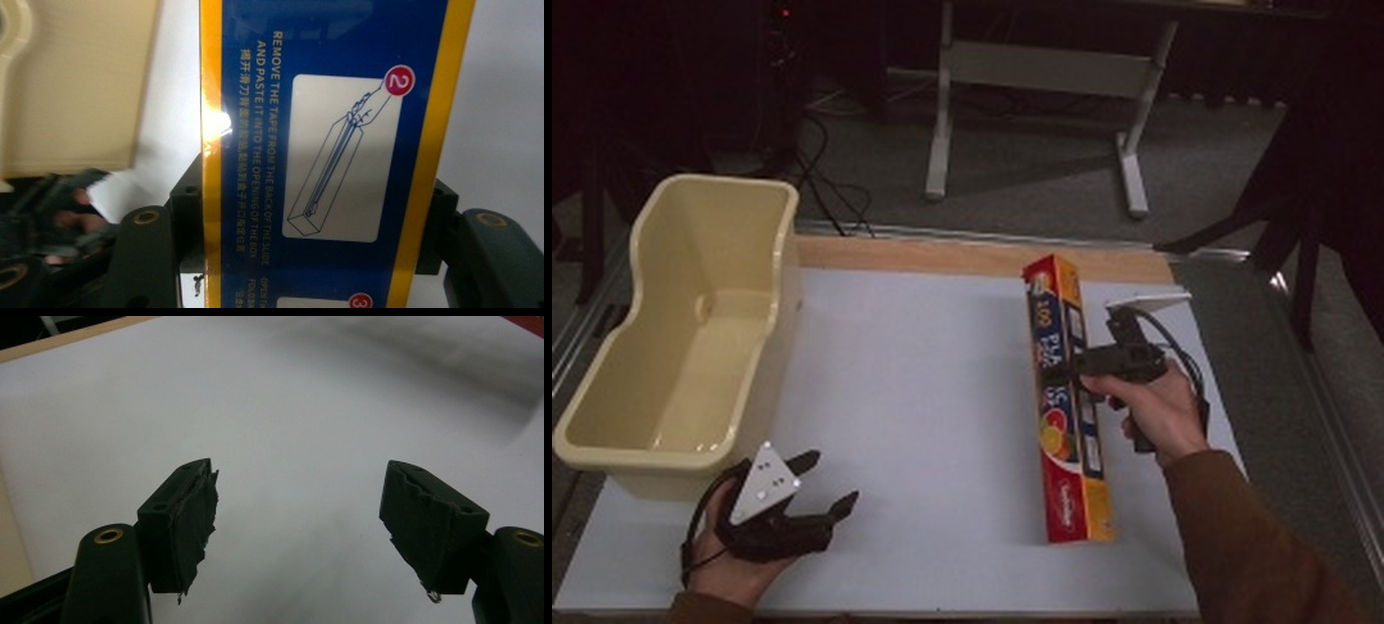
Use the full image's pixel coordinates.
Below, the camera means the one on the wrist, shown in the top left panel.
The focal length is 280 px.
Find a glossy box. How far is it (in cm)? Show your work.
Location: (321, 128)
Edges: (204, 154), (439, 154)
Apparent size = 439 - 204 = 235 px
Real size ≈ 5.7 cm
Depth = focal length × real size / apparent size = 280 × 5.7 / 235 = 6.8 cm
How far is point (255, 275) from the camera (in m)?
0.076
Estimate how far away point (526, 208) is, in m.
0.144
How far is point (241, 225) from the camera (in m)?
0.073
